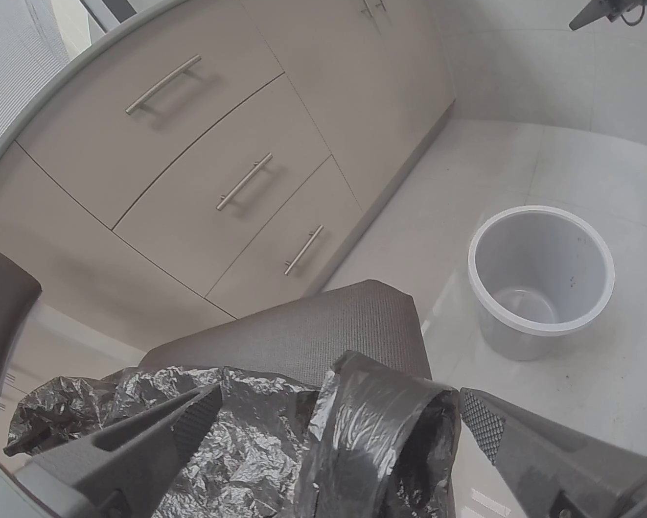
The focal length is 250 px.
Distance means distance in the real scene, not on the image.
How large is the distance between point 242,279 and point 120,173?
1.048ft

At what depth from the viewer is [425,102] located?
0.810 meters

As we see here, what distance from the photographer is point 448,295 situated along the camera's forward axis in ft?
1.957

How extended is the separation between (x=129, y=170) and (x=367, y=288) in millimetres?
412

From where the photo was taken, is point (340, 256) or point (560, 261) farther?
point (340, 256)

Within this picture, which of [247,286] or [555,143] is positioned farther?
[555,143]

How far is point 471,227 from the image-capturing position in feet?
2.229

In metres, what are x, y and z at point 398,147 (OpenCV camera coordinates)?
(0.245, -0.372, 0.782)

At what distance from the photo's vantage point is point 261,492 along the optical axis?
0.396ft

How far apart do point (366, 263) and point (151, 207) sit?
0.601 metres

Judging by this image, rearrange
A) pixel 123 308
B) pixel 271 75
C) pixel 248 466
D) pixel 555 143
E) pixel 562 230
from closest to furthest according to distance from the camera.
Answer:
pixel 248 466
pixel 562 230
pixel 123 308
pixel 271 75
pixel 555 143

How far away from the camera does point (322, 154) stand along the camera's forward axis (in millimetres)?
593

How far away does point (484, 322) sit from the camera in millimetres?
433

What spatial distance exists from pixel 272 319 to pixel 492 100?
122.4 centimetres

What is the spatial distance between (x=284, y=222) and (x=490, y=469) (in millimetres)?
680

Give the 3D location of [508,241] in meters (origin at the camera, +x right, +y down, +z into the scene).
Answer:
(0.353, -0.037, 0.413)

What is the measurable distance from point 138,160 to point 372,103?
1.974ft

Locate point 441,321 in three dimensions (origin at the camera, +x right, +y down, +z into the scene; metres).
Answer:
(0.286, 0.152, 0.565)

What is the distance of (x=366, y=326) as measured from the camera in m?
0.165

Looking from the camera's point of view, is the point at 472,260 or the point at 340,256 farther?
the point at 340,256

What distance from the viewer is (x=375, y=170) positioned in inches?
29.07

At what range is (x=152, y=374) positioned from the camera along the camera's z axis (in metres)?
0.165

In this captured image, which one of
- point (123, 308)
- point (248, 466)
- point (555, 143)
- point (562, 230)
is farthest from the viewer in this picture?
point (555, 143)
